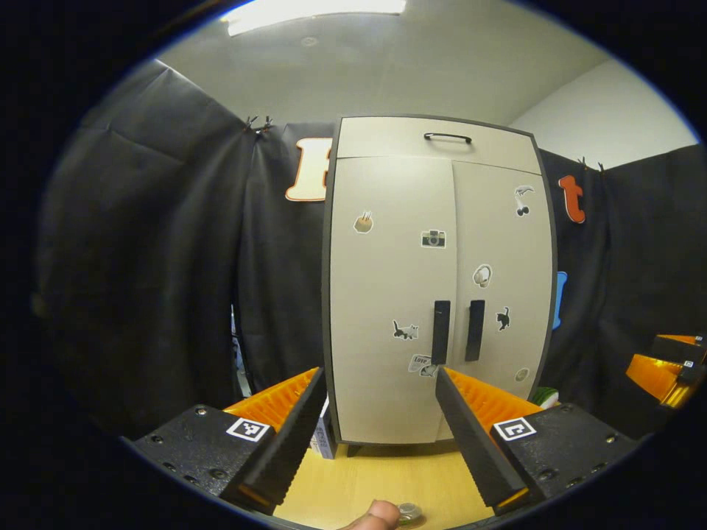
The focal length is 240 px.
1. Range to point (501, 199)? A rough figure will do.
Roughly 37 centimeters
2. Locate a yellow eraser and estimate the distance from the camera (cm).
I don't see a yellow eraser.
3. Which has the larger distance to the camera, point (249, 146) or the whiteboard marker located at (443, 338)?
I don't see any whiteboard marker in this image.
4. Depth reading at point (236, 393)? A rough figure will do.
Roughly 68 centimeters
